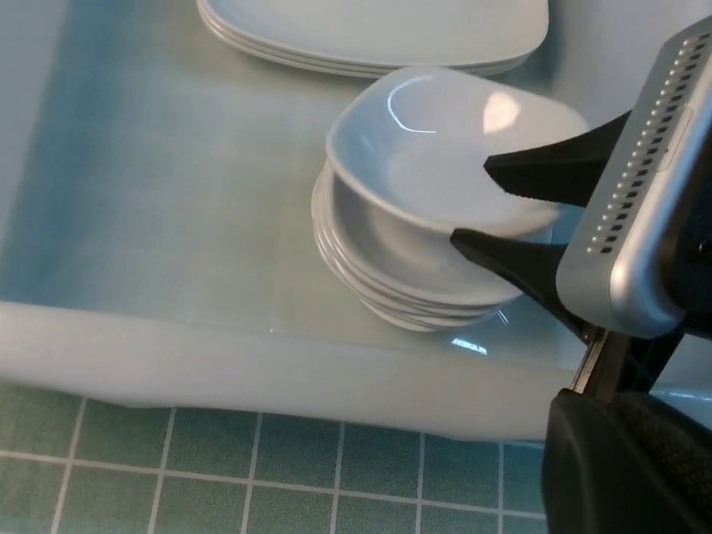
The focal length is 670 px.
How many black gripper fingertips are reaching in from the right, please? There are two black gripper fingertips.
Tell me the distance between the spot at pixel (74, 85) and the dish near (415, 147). 22.3 centimetres.
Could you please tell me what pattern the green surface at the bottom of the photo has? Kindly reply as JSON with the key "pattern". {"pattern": "grid of light lines"}
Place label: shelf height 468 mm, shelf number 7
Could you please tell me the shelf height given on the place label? 468 mm
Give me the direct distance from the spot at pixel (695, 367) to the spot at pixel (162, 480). 26.8 centimetres.
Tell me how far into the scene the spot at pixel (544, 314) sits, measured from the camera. 42.6 centimetres.
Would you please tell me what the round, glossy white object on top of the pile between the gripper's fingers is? It is a white bowl.
